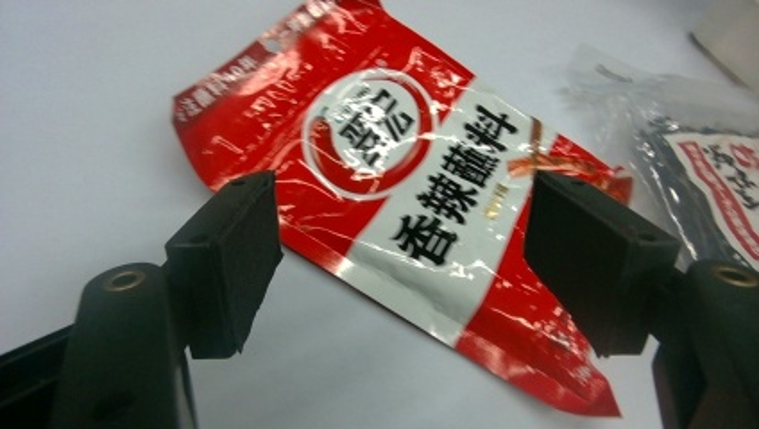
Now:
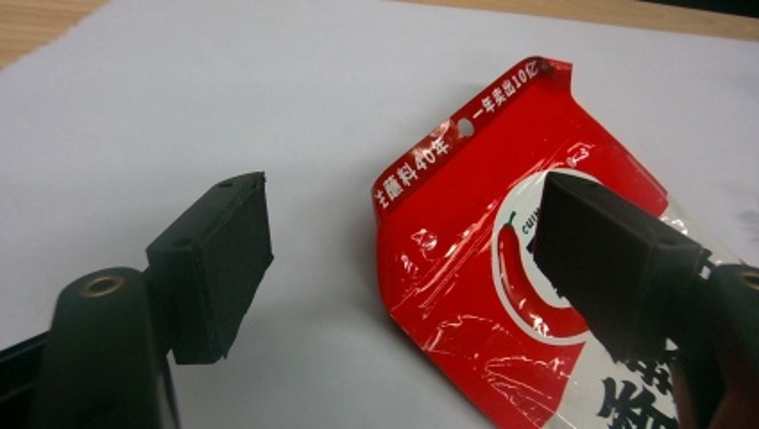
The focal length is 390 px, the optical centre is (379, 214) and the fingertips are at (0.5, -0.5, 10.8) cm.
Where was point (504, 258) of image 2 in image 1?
[315, 141]
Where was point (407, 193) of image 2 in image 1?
[218, 101]
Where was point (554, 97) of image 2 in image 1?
[363, 13]
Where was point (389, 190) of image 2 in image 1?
[200, 99]
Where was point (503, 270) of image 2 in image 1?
[315, 151]
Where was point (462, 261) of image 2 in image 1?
[275, 149]
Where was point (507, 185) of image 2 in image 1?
[320, 88]
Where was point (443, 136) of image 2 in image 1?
[249, 55]
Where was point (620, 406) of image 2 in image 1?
[412, 232]
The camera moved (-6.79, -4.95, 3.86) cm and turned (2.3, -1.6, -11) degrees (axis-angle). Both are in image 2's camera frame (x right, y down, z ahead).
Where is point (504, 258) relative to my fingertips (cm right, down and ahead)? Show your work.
Match in image 1: (315, 141)
Lens distortion: small
With the camera's turn undone = (315, 141) rotated by (-2.3, 1.6, 11) degrees = (340, 148)
Disparity in x = 340 - 504 = -164 px
Pixels from centre = 340 - 379 = -39 px
Depth = (focal length * move right - pixels from centre * move ahead) / disparity = (390 * (-6.79) - (-39) * 3.86) / (-164) = (-2648.1 - (-150.54)) / (-164) = -2497.56 / (-164) = 15.2 cm
Right of the camera = (x - centre x) * depth / focal length = (504 - 379) * 15.2 / 390 = 4.9 cm
Down from the camera = (y - centre y) * depth / focal length = (258 - 214) * 15.2 / 390 = 1.7 cm
From the fingertips = (right, down, depth) - fingertips = (4.9, 1.7, 15.2) - (0.5, -0.5, 10.8) = (4.4, 2.2, 4.4) cm
Between the fingers? no
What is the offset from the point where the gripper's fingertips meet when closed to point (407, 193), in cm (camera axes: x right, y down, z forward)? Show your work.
Match in image 1: (218, 101)
Lens distortion: small
With the camera's turn undone = (218, 101) rotated by (-2.3, 1.6, 11) degrees = (255, 92)
Disparity in x = 255 - 407 = -152 px
Pixels from centre = 255 - 379 = -124 px
Depth = (focal length * move right - pixels from centre * move ahead) / disparity = (390 * (-6.79) - (-124) * 3.86) / (-152) = (-2648.1 - (-478.64)) / (-152) = -2169.46 / (-152) = 14.3 cm
Right of the camera = (x - centre x) * depth / focal length = (407 - 379) * 14.3 / 390 = 1.0 cm
Down from the camera = (y - centre y) * depth / focal length = (193 - 214) * 14.3 / 390 = -0.8 cm
From the fingertips = (right, down, depth) - fingertips = (1.0, -0.8, 14.3) - (0.5, -0.5, 10.8) = (0.5, -0.3, 3.5) cm
Between the fingers? no
